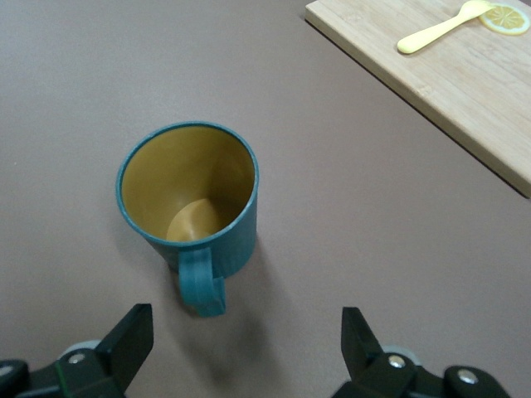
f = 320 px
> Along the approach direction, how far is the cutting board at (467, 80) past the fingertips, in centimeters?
19.5 cm
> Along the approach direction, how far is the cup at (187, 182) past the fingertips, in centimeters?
9.4 cm
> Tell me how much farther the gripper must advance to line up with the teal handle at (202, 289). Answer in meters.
0.006 m
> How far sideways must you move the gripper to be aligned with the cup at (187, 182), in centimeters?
5.3 cm left
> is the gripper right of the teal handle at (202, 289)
yep
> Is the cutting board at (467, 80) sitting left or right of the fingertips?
right
